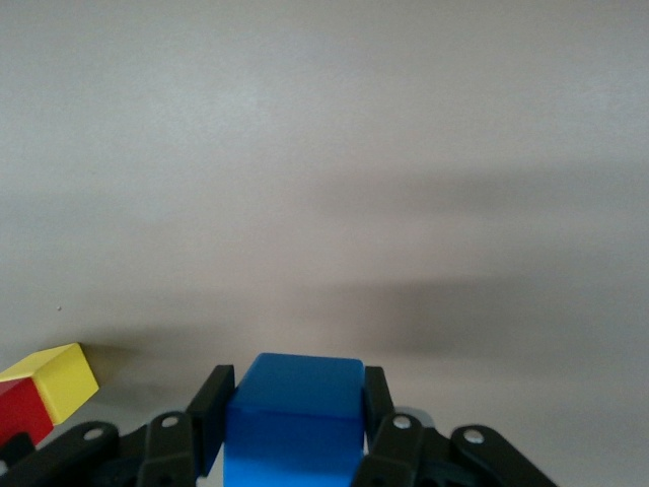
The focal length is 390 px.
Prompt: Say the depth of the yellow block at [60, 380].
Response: 325 mm from the camera.

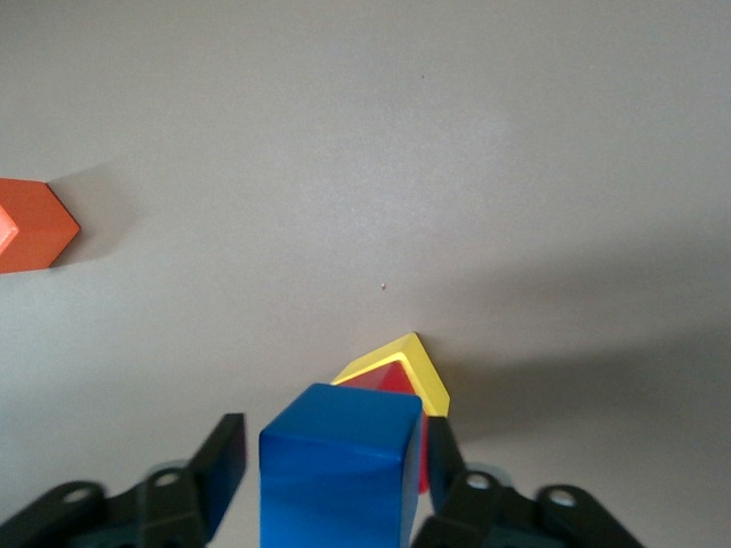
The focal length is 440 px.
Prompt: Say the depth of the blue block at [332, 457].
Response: 134 mm from the camera.

